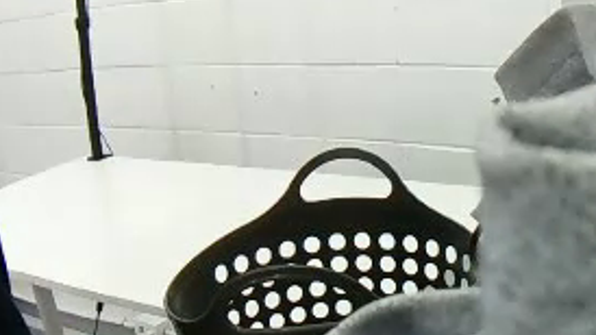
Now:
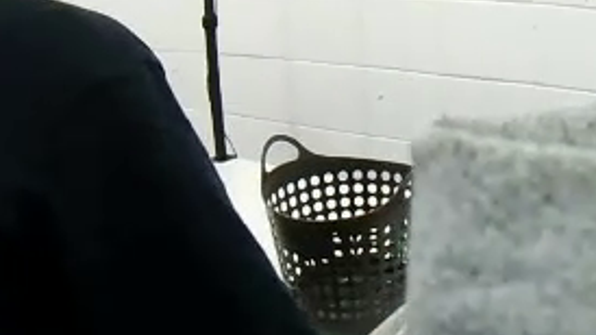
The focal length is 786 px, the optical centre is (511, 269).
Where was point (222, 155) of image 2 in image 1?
[99, 155]
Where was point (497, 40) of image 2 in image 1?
[359, 24]
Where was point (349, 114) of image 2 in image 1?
[226, 113]
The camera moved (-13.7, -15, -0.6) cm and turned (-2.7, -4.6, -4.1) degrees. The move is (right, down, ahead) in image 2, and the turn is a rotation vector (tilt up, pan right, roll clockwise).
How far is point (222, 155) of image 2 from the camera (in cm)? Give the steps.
In image 1: (99, 155)
Lens distortion: too large to triangulate
Estimated depth ≈ 173.8 cm
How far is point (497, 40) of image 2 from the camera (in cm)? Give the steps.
In image 1: (359, 24)
Lens distortion: too large to triangulate
Estimated depth ≈ 176.2 cm
